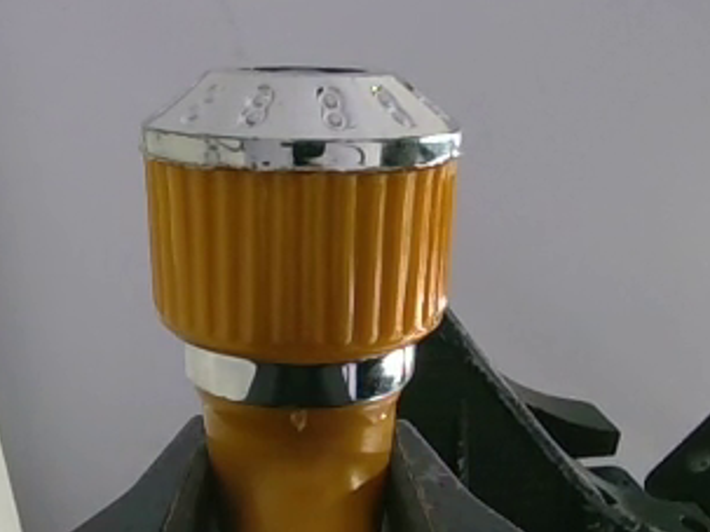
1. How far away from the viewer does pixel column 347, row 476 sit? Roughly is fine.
Around 0.11 metres
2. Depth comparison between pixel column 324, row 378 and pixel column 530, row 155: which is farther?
Pixel column 530, row 155
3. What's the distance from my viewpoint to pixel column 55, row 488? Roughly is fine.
Around 0.90 metres
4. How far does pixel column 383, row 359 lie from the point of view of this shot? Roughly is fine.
Around 0.11 metres
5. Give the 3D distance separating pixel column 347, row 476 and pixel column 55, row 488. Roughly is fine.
Around 0.87 metres
